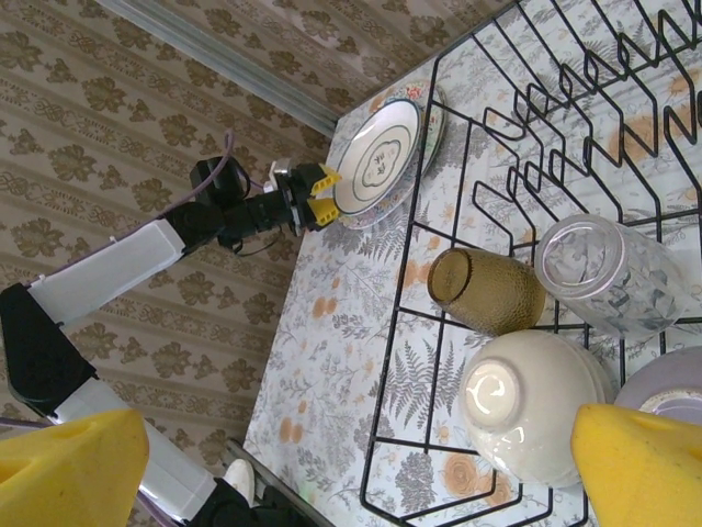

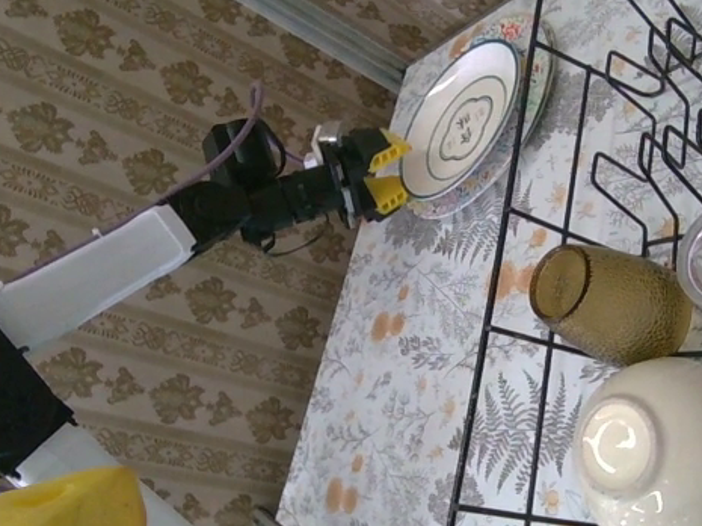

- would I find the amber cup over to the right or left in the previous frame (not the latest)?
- right
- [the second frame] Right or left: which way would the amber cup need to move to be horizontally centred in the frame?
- left
